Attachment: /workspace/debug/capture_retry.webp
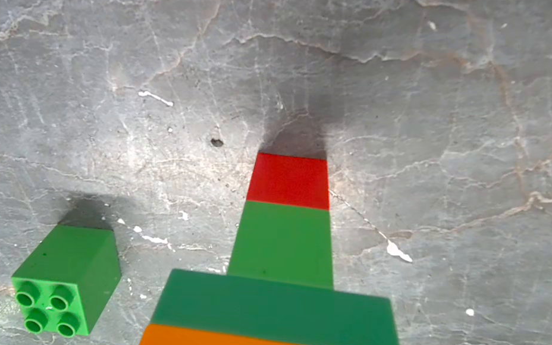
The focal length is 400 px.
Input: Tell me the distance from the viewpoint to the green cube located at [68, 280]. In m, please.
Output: Roughly 0.178 meters.
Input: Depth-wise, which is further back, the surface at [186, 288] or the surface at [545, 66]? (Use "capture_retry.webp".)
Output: The surface at [545, 66].
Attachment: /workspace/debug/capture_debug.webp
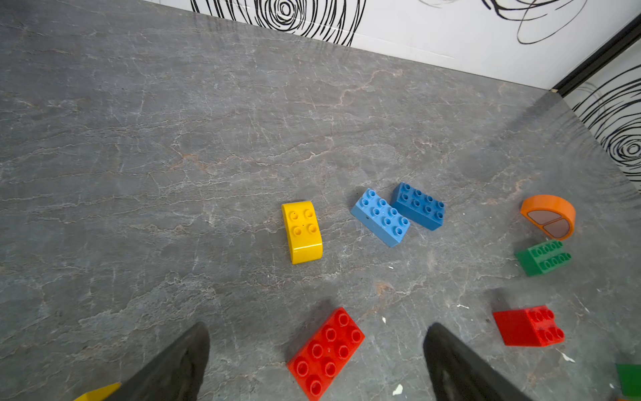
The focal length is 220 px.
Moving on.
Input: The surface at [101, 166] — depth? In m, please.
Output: Roughly 0.228 meters.
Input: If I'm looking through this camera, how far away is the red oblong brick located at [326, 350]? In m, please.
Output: Roughly 0.186 meters.
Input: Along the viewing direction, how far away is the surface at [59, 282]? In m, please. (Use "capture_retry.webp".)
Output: Roughly 0.176 meters.
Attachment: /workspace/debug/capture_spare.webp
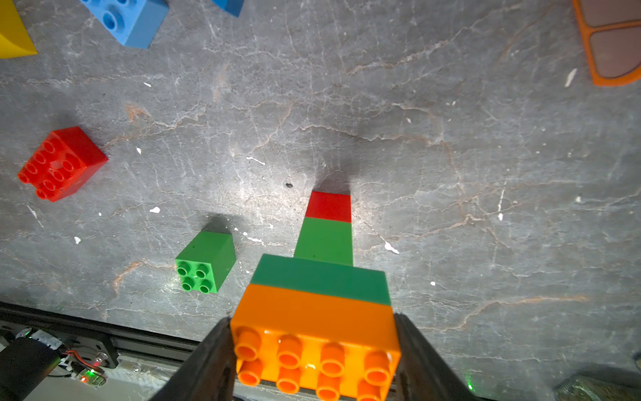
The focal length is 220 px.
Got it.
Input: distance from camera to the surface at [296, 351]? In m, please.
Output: Roughly 0.081 meters.
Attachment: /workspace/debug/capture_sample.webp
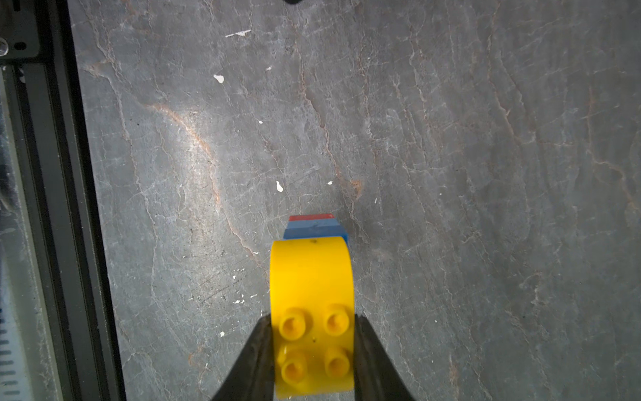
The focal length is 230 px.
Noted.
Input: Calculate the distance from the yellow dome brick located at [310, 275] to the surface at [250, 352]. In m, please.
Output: Roughly 0.031 meters.
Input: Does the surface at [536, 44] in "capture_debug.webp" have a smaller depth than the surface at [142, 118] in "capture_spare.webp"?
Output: No.
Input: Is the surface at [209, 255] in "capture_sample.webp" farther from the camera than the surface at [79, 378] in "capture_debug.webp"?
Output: Yes.
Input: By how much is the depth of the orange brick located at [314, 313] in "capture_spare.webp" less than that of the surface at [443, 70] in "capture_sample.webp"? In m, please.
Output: 0.150 meters.
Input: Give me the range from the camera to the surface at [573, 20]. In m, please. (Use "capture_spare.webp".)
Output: Roughly 0.121 meters.
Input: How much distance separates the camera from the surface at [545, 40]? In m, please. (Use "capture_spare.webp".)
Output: Roughly 0.126 meters.
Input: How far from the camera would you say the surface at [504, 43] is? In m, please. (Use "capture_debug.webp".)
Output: Roughly 0.512 meters.
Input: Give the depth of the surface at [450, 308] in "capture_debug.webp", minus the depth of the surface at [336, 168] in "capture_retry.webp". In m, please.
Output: 0.066 meters.
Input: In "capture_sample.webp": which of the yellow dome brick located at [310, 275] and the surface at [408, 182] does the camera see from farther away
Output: The surface at [408, 182].
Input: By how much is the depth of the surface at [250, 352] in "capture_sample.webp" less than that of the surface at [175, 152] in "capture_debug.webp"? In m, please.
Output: 0.182 meters.
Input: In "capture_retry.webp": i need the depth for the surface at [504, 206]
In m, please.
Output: Roughly 0.186 meters.
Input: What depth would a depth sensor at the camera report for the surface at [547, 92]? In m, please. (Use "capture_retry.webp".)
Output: Roughly 0.162 meters.
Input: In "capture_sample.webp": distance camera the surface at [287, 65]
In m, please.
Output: Roughly 0.227 meters.
